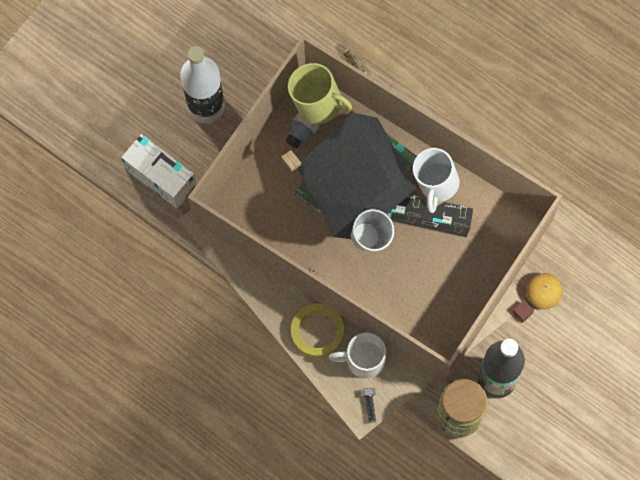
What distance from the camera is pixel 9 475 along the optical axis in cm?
479.0

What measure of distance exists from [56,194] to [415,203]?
1.347m

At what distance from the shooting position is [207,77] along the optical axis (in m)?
3.842

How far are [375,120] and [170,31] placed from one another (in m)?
0.507

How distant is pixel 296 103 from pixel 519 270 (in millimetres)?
555

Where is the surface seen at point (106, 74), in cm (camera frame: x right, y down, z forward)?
(-43.9, -34.0, 407.6)

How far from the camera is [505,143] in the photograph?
16.400 ft

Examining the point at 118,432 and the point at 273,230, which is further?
the point at 118,432

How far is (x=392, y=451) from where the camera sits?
15.733 ft

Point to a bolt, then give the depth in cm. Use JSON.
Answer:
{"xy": [369, 403], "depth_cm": 386.9}

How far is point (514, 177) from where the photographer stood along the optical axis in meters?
3.873

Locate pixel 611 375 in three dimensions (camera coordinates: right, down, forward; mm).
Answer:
(573, 266, 3899)

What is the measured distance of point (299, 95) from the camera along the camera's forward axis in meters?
3.934

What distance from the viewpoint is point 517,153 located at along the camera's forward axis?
4991 millimetres

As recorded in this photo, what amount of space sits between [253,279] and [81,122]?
1.593ft

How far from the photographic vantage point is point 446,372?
12.481ft

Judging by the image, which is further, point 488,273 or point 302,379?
point 302,379
